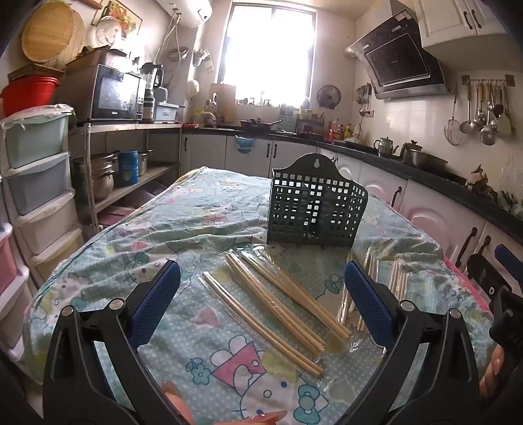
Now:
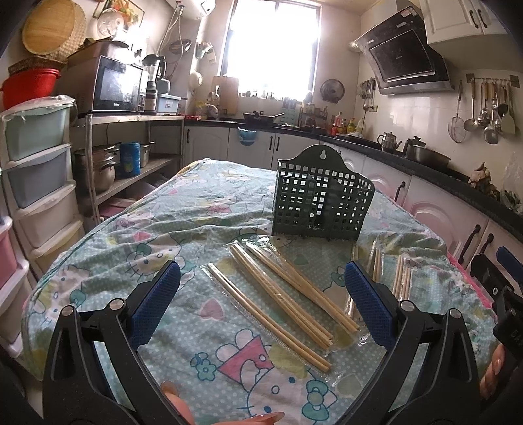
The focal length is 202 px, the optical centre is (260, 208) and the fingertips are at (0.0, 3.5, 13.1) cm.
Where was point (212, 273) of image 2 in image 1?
[207, 282]
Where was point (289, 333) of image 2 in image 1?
[282, 340]
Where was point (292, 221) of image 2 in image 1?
[286, 229]
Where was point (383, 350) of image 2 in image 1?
[379, 354]
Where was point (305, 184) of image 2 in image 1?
[299, 193]
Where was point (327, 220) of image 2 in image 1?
[322, 228]
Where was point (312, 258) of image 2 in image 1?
[306, 266]
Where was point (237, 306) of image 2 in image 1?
[231, 313]
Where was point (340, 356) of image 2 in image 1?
[332, 362]
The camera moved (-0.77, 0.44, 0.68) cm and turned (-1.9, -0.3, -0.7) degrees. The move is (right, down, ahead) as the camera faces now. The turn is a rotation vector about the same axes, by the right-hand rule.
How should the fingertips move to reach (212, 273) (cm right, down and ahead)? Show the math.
In image 1: (207, 282)
Lens distortion: small
With the camera's turn undone = (207, 282) rotated by (1.9, 0.3, 0.7) degrees = (208, 274)
Disparity in x = 208 - 212 = -4 px, too small to triangulate
Depth: about 24.3 cm
Right of the camera: about -6.2 cm
Down from the camera: about 8.3 cm
Offset = (right, down, depth) - fingertips = (-6.2, 8.3, 24.3) - (0.0, 3.5, 13.1) = (-6.2, 4.8, 11.2) cm
Would closing now pinch that exact spot? no
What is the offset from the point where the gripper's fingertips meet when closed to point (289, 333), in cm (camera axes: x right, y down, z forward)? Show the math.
In image 1: (282, 340)
Lens distortion: too large to triangulate
Depth: about 17.5 cm
Right of the camera: about 2.9 cm
Down from the camera: about 12.7 cm
Offset = (right, down, depth) - fingertips = (2.9, 12.7, 17.5) - (0.0, 3.5, 13.1) = (2.9, 9.2, 4.4) cm
Would closing now pinch that exact spot? no
